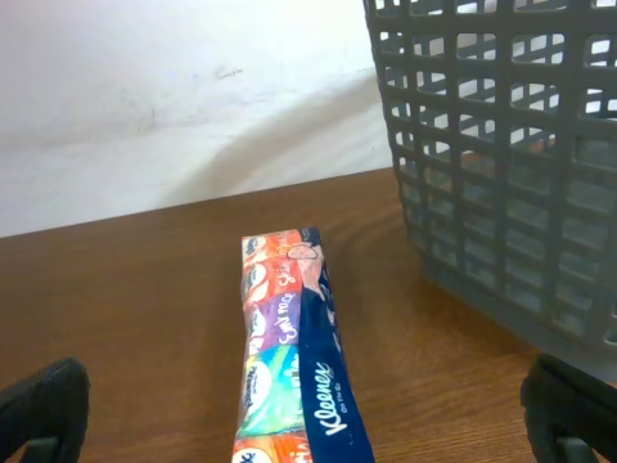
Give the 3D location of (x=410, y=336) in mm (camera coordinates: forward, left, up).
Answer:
(335, -83, -85)

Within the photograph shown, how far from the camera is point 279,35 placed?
20.90 inches

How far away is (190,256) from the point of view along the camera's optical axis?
0.50m

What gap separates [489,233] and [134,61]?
47.7 cm

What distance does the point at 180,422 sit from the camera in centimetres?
29.9

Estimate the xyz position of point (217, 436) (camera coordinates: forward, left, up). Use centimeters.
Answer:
(28.5, 6.2, -14.0)

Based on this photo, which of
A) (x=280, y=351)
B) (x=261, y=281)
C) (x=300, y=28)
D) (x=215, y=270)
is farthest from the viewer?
(x=300, y=28)

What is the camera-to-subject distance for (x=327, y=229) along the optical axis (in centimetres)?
50.3

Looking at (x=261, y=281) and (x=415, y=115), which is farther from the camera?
(x=261, y=281)

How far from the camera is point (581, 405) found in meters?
0.08

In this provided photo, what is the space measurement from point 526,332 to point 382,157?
37.4 cm

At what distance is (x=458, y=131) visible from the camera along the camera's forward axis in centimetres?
25.9

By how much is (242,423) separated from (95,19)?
504 mm

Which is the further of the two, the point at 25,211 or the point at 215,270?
the point at 25,211

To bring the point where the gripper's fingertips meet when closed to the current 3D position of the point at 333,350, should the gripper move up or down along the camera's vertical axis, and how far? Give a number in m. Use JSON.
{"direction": "down", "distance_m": 0.041}

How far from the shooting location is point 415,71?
26.3 centimetres

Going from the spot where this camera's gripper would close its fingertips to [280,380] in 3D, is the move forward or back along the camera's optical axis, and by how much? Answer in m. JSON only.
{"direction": "forward", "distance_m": 0.143}

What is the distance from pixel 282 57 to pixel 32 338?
16.80 inches

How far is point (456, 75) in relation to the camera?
0.774ft

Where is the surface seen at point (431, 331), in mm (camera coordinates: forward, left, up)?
(335, -100, -81)

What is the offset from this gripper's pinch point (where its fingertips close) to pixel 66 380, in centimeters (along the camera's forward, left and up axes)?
(-1.4, 4.9, 0.5)

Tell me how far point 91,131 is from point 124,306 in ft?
0.89

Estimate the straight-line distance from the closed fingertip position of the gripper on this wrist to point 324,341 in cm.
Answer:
17.6

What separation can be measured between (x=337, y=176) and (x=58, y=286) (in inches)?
15.38

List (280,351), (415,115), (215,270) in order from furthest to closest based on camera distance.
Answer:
(215,270)
(415,115)
(280,351)

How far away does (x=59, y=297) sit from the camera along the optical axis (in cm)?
46.4

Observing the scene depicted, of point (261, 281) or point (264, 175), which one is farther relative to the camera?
point (264, 175)
